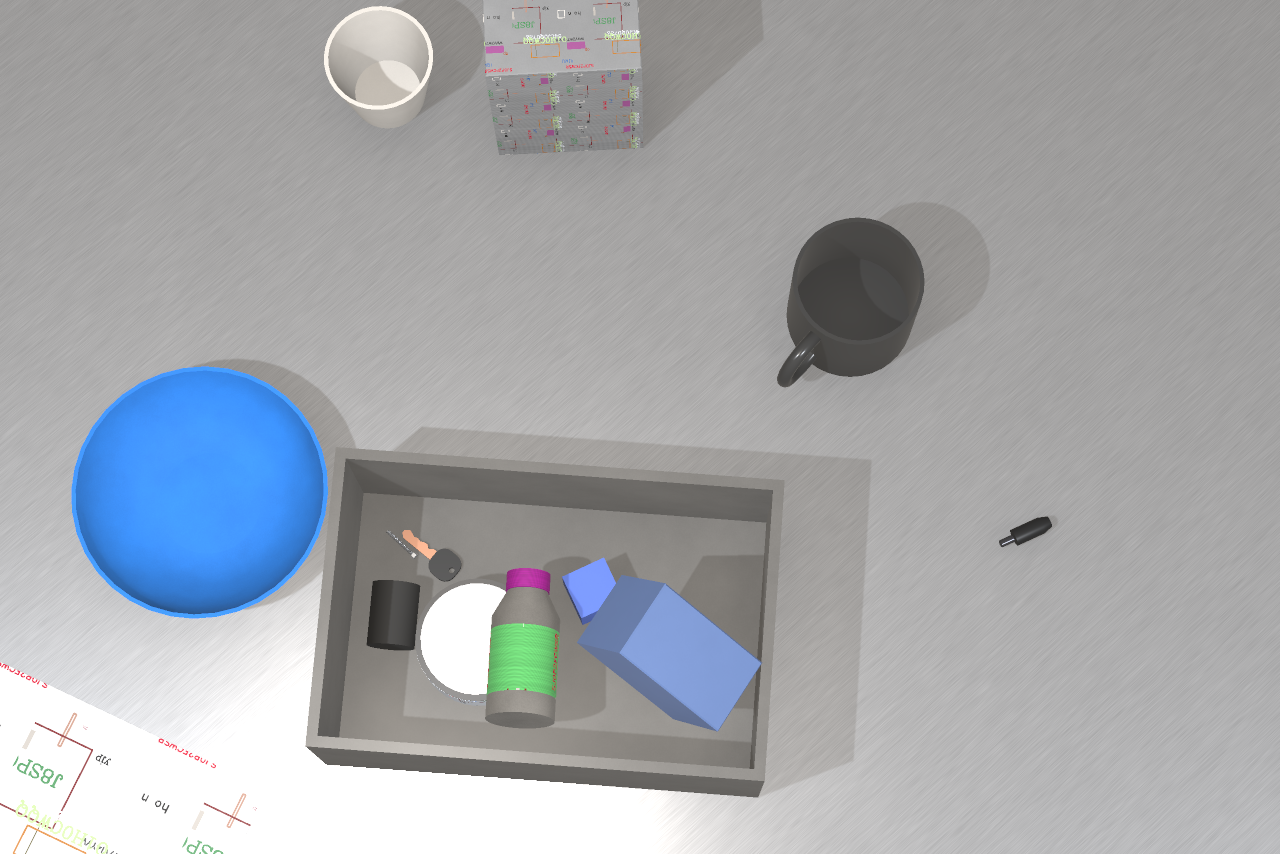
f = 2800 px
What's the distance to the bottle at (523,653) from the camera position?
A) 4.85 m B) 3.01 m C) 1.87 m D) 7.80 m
C
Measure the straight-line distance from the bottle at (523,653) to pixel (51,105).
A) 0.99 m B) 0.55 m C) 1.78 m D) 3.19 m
B
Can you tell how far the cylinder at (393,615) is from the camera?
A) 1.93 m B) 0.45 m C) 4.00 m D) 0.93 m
A
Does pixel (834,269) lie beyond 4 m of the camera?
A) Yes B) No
B
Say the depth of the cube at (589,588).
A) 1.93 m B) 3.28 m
A
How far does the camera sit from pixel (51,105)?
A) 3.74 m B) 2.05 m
B
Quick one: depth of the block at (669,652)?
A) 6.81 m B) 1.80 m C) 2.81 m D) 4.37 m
B
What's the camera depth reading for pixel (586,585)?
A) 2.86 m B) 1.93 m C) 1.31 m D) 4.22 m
B
